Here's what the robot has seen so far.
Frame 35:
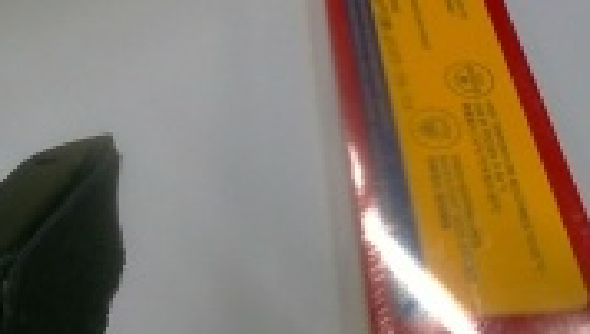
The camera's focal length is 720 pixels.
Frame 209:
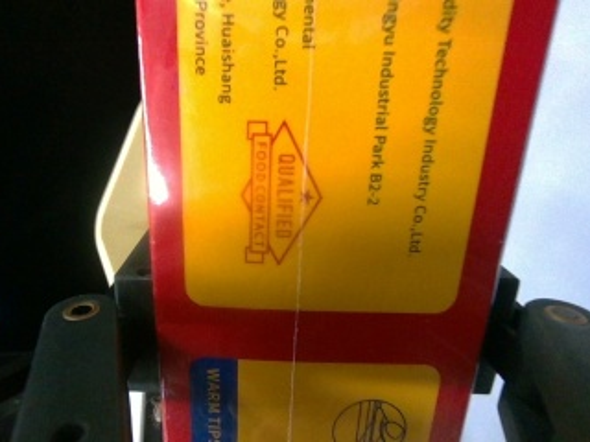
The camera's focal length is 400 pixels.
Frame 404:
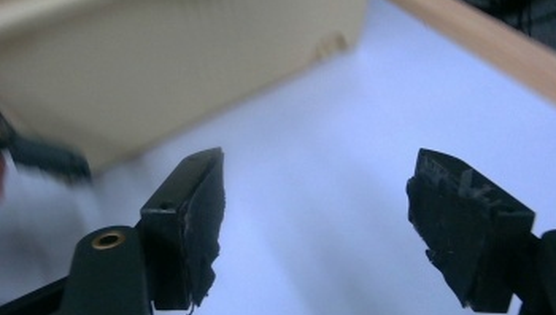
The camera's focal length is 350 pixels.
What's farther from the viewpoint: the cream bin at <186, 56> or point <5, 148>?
The cream bin at <186, 56>
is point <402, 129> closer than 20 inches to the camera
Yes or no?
Yes
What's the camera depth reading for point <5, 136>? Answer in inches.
7.1 inches
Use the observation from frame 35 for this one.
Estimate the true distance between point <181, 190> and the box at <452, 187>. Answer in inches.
3.8 inches
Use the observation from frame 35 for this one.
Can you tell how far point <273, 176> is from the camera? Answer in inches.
9.3 inches
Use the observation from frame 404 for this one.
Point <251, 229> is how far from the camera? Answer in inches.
10.6 inches
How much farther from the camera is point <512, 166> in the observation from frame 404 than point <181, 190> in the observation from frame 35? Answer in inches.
2.1 inches
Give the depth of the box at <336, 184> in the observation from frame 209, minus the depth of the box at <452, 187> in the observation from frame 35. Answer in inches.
-4.1 inches
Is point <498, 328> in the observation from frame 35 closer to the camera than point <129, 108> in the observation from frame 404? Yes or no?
Yes
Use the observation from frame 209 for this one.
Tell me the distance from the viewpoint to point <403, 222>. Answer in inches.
2.6 inches
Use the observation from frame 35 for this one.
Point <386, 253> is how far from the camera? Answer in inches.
6.1 inches
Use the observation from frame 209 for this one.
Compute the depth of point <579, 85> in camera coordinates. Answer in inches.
10.1 inches
